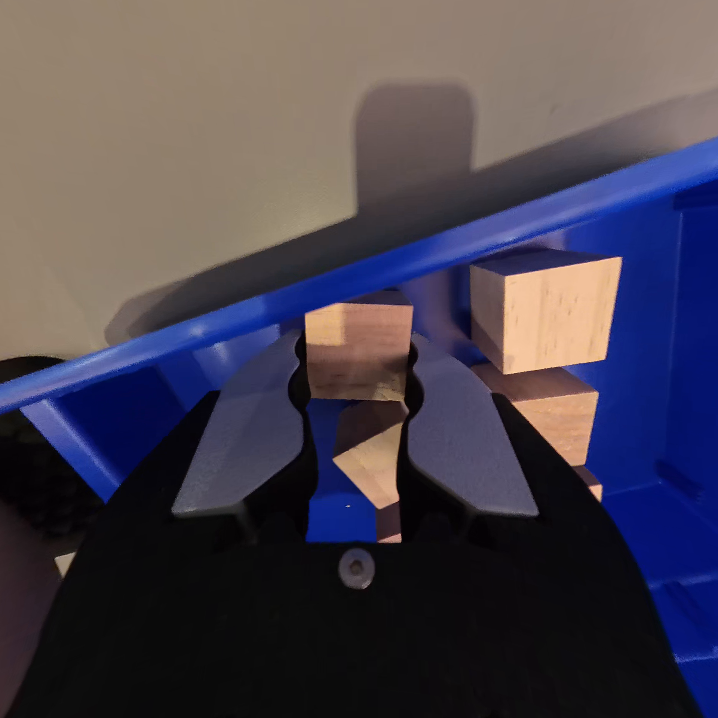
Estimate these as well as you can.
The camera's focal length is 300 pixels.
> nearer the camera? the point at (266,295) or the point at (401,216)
The point at (266,295), it seems.
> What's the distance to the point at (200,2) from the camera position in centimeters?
10.7 cm, roughly.
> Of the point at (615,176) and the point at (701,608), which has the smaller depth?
The closer one is the point at (615,176).
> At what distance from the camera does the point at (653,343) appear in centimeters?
Close to 15.4 cm.
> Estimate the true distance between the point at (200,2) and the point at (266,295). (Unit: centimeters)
Just about 12.5 cm.
